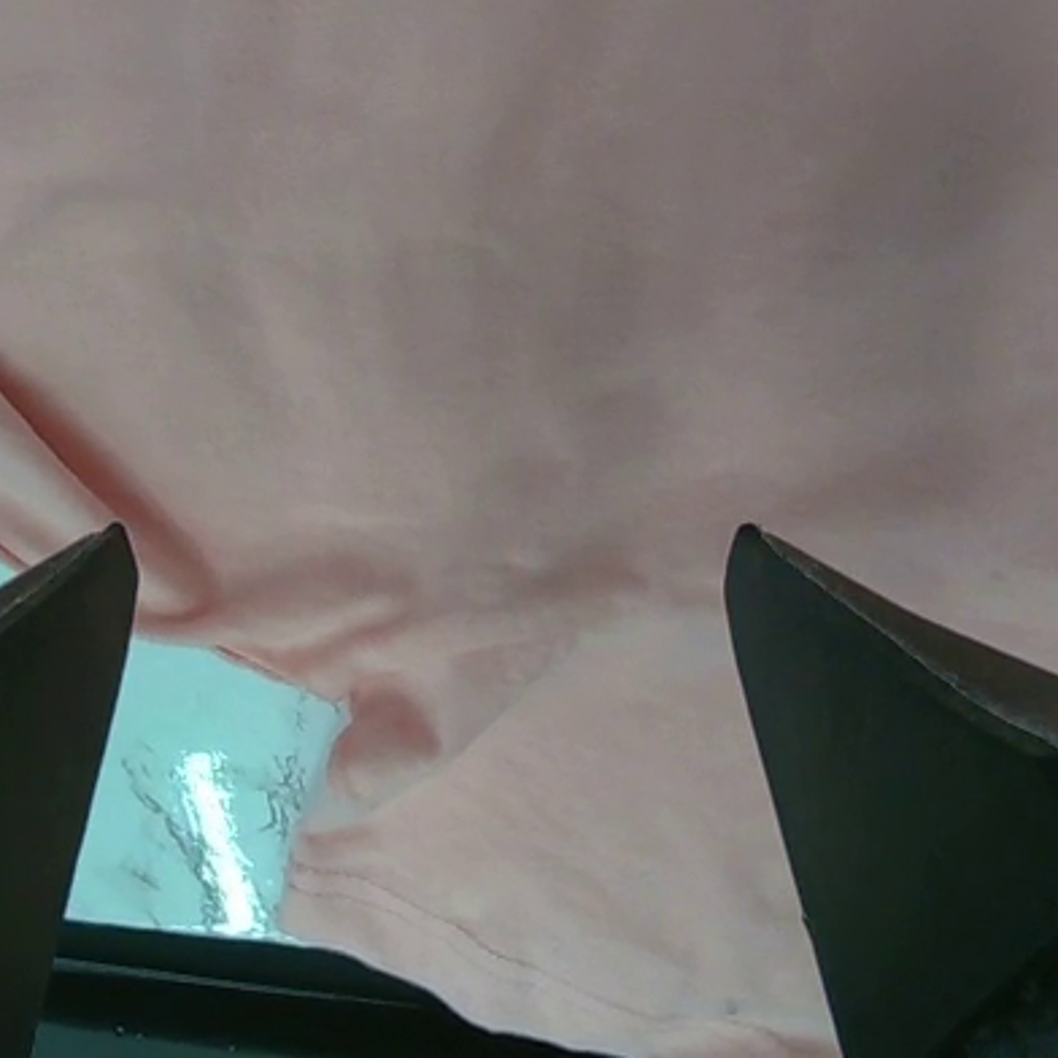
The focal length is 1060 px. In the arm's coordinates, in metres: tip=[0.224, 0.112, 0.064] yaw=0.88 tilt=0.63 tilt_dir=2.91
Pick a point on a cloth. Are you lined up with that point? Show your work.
Cloth: at (473, 168)
Going straight down, the gripper lands at: (515, 440)
Offset right in the image ~ -0.007 m
Offset up in the image ~ 0.050 m
Image right, in the arm's axes = (cos(yaw), sin(yaw)) = (cos(0.88), sin(0.88)) = (0.637, 0.771)
Image up, in the arm's axes = (-sin(yaw), cos(yaw)) = (-0.771, 0.637)
Move = offset right * image right + offset up * image up = -0.007 * (0.637, 0.771) + 0.050 * (-0.771, 0.637) = (-0.043, 0.026) m
New position = tip + move = (0.224, 0.112) + (-0.043, 0.026) = (0.181, 0.138) m
Length of the move = sqrt((-0.043)**2 + 0.026**2) = 0.050 m
Lined up (within 0.02 m)? 0.050 >= 0.02, so no
